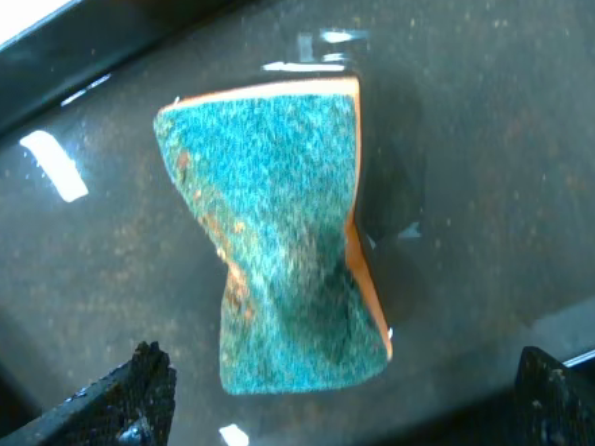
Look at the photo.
In the left-right direction, how far is the sponge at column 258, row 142 from the fingers? Measure in centimetres. Roughly is fine.
2cm to the left

What is the remaining forward travel for the fingers to reach the sponge? Measure in centimetres. Roughly is fine.
4cm

Using the camera on the wrist, should the hand be nudged up or down to point right at the sponge?
up

